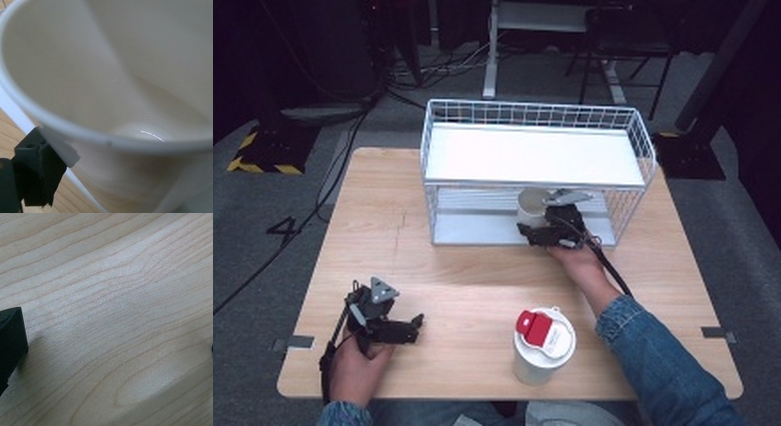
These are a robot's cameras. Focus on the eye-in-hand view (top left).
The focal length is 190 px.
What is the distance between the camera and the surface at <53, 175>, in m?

0.076

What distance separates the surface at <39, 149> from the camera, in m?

0.069

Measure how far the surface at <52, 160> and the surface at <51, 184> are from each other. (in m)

0.009

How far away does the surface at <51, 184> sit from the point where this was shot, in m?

0.074

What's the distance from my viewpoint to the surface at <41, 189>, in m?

0.070

